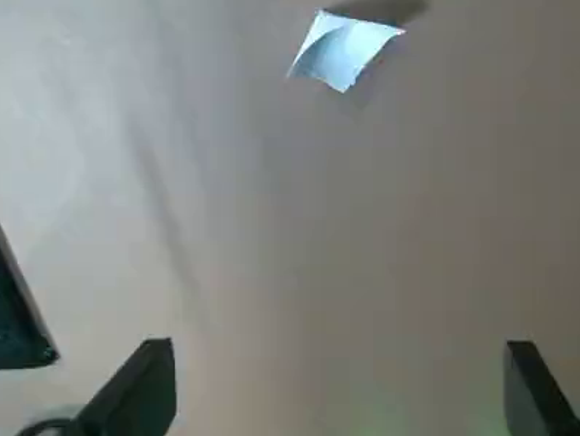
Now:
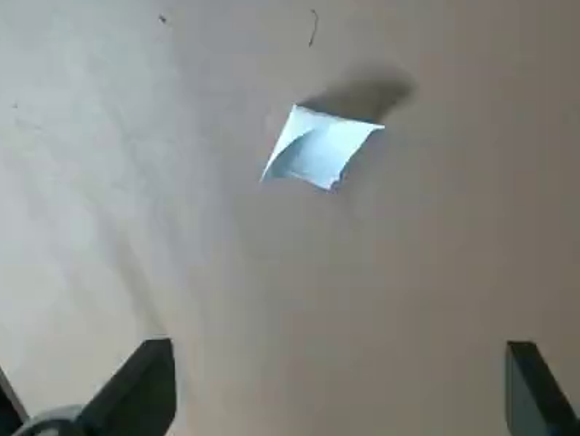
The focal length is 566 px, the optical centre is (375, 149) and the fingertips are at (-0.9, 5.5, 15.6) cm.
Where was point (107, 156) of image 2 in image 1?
[137, 50]
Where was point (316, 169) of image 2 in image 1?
[336, 71]
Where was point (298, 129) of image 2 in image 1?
[325, 26]
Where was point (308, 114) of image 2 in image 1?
[334, 16]
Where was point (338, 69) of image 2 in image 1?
out of view
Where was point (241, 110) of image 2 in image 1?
[270, 10]
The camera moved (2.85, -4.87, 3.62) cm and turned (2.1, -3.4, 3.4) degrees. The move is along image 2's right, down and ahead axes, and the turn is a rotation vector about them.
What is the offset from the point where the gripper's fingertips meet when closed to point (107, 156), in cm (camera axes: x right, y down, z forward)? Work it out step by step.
Match in image 1: (137, 50)
Lens distortion: small
With the camera's turn undone = (137, 50) rotated by (-2.1, 3.4, -3.4) degrees = (172, 86)
Shift in y = 86 - 156 = -70 px
Pixels from centre = 86 - 149 = -63 px
Depth = (focal length * move down - pixels from centre * move ahead) / shift = (566 * (-4.87) - (-63) * 3.62) / (-70) = (-2756.42 - (-228.06)) / (-70) = -2528.36 / (-70) = 36.1 cm
Right of the camera = (x - centre x) * depth / focal length = (107 - 375) * 36.1 / 566 = -17.1 cm
Down from the camera = (y - centre y) * depth / focal length = (156 - 149) * 36.1 / 566 = 0.4 cm
Offset = (right, down, depth) - fingertips = (-17.1, 0.4, 36.1) - (-0.9, 5.5, 15.6) = (-16.2, -5.1, 20.5) cm
Between the fingers? no
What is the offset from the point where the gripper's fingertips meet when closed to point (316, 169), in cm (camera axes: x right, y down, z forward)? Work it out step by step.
Match in image 1: (336, 71)
Lens distortion: small
With the camera's turn undone = (336, 71) rotated by (-2.1, 3.4, -3.4) degrees = (366, 94)
Shift in y = 94 - 169 = -75 px
Pixels from centre = 94 - 149 = -55 px
Depth = (focal length * move down - pixels from centre * move ahead) / shift = (566 * (-4.87) - (-55) * 3.62) / (-75) = (-2756.42 - (-199.1)) / (-75) = -2557.32 / (-75) = 34.1 cm
Right of the camera = (x - centre x) * depth / focal length = (316 - 375) * 34.1 / 566 = -3.6 cm
Down from the camera = (y - centre y) * depth / focal length = (169 - 149) * 34.1 / 566 = 1.2 cm
Offset = (right, down, depth) - fingertips = (-3.6, 1.2, 34.1) - (-0.9, 5.5, 15.6) = (-2.7, -4.3, 18.5) cm
Between the fingers? no
